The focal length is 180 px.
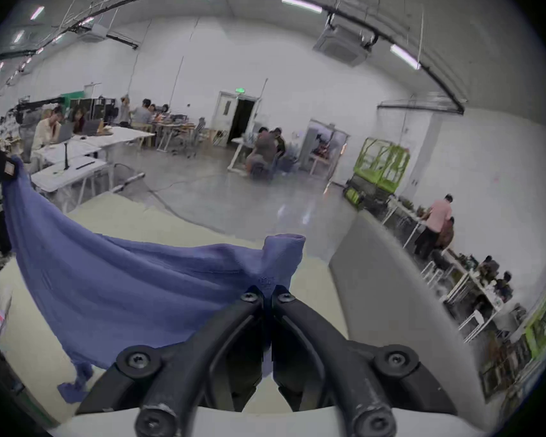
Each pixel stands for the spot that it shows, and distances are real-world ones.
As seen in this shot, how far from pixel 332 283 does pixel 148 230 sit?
4.273ft

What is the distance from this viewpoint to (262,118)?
234.56 inches

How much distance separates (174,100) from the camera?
5369 millimetres

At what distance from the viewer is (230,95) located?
18.110 feet

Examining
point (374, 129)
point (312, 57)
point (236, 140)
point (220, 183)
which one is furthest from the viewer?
point (374, 129)

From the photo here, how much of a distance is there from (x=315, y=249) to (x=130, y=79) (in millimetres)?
9602

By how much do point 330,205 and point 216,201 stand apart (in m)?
3.060

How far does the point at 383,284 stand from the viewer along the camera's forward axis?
745mm

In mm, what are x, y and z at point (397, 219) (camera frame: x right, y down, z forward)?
(4018, 83, 5007)

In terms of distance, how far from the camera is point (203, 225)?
2149 millimetres

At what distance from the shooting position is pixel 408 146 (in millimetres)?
5777

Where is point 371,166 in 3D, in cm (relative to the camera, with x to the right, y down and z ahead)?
(319.9, -164.8, 516.8)

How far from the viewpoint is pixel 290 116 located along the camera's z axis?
5944 mm

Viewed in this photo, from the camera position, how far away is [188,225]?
3.983ft

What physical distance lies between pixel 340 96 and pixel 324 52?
3.327 m

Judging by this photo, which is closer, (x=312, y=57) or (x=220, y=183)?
(x=220, y=183)

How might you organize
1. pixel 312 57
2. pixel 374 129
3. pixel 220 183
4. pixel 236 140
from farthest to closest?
pixel 374 129, pixel 312 57, pixel 236 140, pixel 220 183

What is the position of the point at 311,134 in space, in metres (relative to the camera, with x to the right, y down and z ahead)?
(1.486, -3.175, 6.327)

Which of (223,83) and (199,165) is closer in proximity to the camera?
(199,165)

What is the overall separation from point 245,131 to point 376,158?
4.866 metres

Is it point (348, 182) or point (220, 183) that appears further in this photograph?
point (348, 182)

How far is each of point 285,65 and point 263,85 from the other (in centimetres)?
114.2

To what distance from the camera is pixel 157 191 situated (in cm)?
238.0
